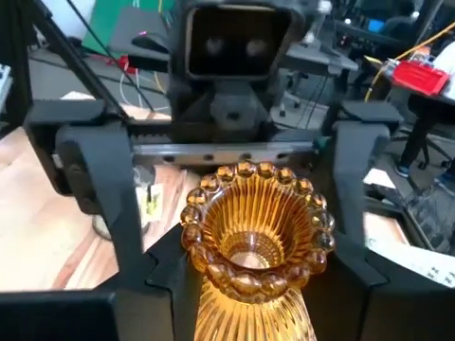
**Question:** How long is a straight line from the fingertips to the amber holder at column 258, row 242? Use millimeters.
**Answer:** ~21 mm

